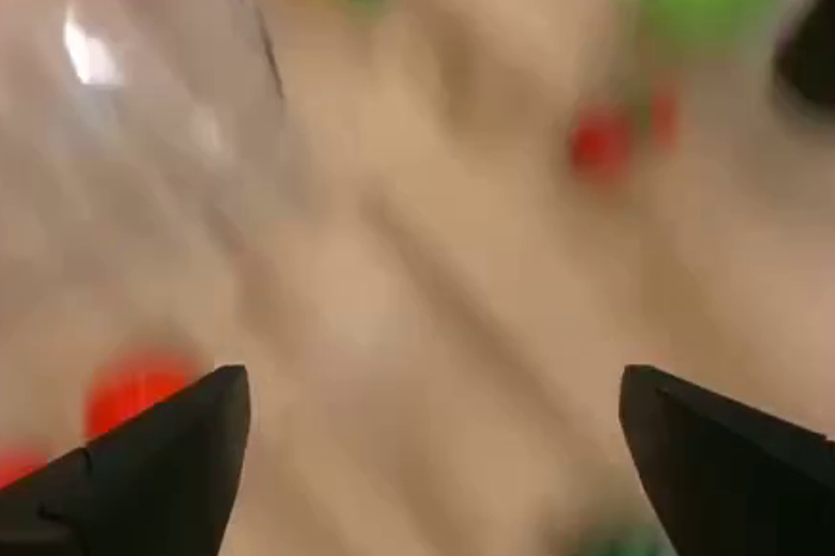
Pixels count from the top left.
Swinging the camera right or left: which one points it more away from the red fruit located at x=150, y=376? right
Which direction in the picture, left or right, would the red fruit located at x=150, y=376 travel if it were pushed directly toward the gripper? right
